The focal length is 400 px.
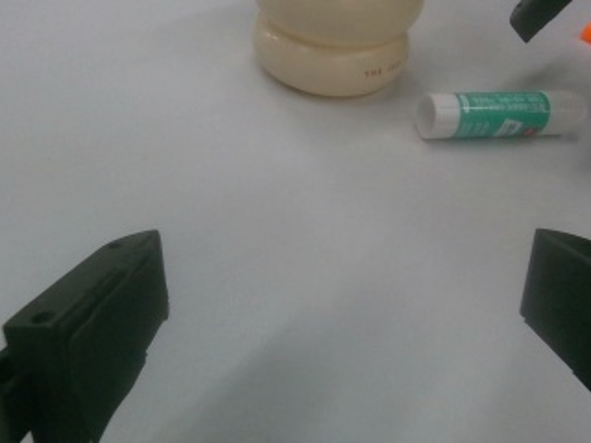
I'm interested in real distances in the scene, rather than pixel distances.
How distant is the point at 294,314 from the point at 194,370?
41mm

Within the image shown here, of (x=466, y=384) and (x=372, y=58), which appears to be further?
(x=372, y=58)

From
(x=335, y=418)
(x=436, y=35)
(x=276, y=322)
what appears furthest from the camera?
(x=436, y=35)

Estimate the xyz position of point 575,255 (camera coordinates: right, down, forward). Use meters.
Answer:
(0.055, 0.007, 0.077)

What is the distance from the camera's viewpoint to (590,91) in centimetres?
28.5

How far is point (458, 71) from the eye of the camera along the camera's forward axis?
0.948 ft

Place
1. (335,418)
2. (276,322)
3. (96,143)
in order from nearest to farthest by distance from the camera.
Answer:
(335,418) < (276,322) < (96,143)

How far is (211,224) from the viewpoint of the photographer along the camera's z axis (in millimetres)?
179

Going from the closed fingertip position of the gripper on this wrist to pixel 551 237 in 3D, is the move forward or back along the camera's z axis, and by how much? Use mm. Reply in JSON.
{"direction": "back", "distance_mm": 29}

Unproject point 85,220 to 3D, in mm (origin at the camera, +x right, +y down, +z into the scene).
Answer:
(-90, 0, 175)

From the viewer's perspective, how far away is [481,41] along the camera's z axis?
0.324 meters

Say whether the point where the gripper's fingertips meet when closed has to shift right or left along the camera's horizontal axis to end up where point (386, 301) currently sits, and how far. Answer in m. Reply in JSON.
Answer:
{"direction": "right", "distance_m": 0.024}

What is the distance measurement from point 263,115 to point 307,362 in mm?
146

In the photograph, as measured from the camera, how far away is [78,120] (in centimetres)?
21.7

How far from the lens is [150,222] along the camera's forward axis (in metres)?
0.177

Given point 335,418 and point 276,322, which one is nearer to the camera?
point 335,418

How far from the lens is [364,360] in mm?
143

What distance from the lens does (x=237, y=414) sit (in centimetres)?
12.9

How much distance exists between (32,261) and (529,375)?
0.637 feet

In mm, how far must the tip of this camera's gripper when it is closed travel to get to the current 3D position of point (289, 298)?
52

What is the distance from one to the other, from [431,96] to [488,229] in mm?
80

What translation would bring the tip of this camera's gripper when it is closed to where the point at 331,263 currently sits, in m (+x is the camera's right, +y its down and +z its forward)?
(0.003, 0.010, 0.057)

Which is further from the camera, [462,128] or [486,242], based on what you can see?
[462,128]

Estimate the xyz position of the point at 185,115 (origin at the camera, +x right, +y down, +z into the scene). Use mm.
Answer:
(-62, -60, 228)

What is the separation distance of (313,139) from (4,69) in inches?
7.51

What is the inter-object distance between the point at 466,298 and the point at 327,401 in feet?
0.238

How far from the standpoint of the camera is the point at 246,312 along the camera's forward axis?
0.152 meters
